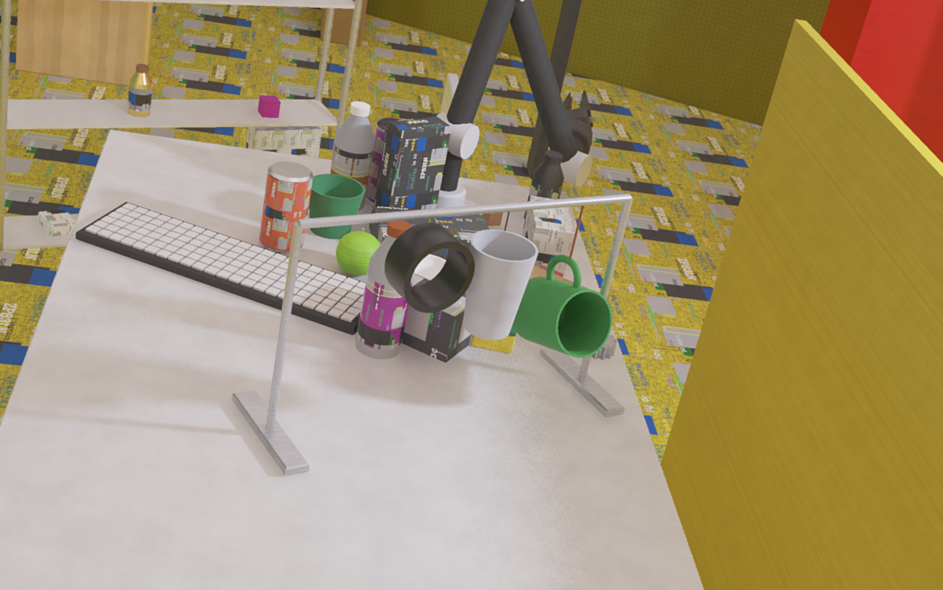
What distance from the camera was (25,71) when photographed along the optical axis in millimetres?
4340

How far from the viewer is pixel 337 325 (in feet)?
6.177

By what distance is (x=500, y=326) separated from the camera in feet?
5.438

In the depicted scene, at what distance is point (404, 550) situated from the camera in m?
1.502

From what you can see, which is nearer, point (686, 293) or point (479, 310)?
point (479, 310)

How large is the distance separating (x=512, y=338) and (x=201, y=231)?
1.614ft

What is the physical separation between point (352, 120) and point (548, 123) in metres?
0.355

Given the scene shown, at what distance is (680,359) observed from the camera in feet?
11.439

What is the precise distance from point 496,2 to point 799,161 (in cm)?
55.5

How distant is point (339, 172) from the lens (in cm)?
219.4

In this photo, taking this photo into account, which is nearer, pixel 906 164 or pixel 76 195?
pixel 906 164

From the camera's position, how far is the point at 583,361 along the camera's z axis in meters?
1.862

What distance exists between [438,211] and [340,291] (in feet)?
1.274

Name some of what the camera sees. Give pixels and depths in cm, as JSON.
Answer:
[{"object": "can", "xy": [284, 204], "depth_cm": 201.5}, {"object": "cup", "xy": [497, 282], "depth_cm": 161.9}]

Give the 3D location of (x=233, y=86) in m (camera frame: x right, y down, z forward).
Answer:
(-0.779, -0.682, 4.559)

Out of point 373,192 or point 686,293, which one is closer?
point 373,192

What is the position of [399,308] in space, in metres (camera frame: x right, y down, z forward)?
(-0.094, 0.018, 1.813)

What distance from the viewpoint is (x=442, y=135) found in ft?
7.130
